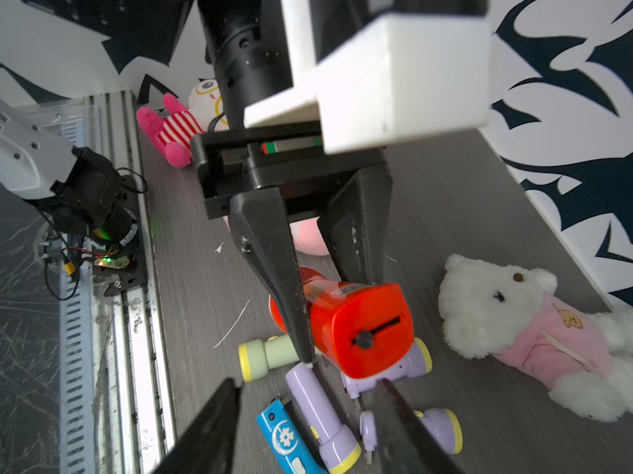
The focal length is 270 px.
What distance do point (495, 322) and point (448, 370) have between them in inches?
4.20

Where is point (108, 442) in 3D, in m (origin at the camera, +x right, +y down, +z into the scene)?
(-0.259, 0.239, 0.323)

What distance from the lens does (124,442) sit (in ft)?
1.07

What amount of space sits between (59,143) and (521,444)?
681 mm

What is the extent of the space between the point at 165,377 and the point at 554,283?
58.8cm

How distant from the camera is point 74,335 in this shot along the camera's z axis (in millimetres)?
366

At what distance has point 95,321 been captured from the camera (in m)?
0.38

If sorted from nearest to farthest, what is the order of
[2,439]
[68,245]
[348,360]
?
[348,360] → [2,439] → [68,245]

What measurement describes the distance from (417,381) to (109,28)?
461 mm

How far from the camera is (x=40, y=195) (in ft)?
0.96

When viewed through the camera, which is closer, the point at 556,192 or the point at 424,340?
the point at 424,340

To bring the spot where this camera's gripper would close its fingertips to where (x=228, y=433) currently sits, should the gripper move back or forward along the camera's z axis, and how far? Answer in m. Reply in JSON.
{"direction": "back", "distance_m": 0.017}

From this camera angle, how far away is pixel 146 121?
0.44m

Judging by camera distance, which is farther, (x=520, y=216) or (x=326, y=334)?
(x=520, y=216)

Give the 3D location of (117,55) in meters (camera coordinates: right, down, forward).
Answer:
(-0.386, -0.329, 0.510)

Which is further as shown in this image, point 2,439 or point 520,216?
point 520,216

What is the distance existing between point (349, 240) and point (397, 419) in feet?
0.31

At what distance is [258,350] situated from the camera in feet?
1.13

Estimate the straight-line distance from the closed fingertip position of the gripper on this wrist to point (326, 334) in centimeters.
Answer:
1.9

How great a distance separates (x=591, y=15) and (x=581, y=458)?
609 millimetres

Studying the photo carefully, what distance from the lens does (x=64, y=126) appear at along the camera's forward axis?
1.674 ft

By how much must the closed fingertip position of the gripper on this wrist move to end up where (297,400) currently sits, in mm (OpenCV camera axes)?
(-23, 144, 243)

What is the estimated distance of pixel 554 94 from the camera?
493 mm

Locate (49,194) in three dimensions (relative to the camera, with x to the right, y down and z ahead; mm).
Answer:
(-298, -45, 291)

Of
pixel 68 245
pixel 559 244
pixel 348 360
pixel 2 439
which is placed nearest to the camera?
pixel 348 360

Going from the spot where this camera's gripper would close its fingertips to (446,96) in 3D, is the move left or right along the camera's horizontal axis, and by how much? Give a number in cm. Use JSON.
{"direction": "right", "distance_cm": 2.8}

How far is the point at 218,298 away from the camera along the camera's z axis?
0.41 meters
